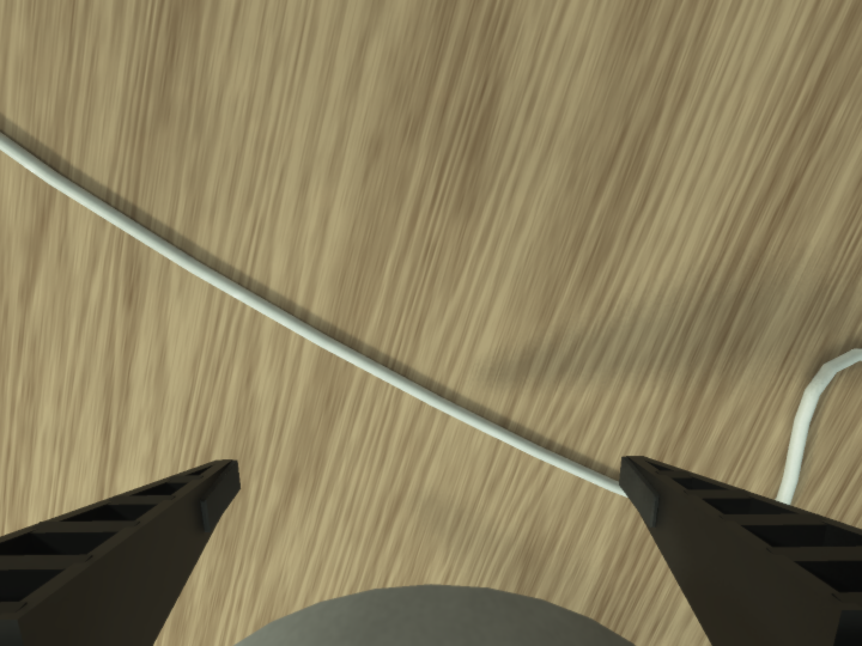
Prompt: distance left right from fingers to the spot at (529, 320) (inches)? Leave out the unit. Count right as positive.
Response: 1.3

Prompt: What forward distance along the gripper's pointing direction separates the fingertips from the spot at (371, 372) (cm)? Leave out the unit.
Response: 3.8

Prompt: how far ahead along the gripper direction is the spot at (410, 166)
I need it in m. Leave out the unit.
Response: 0.042

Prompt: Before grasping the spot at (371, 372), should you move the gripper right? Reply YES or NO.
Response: NO

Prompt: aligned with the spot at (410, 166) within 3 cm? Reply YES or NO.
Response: NO

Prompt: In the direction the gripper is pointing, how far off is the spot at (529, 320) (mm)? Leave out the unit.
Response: 42

